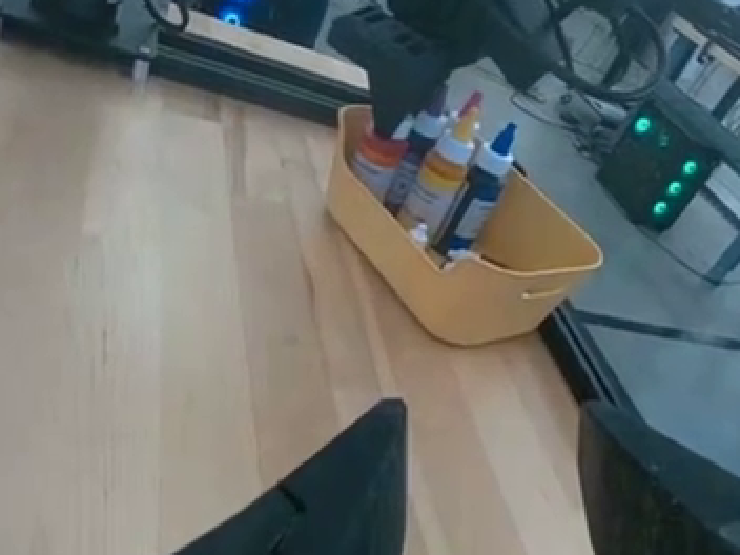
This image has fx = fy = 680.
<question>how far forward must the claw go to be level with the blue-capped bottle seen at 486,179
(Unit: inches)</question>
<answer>about 17.3 inches</answer>
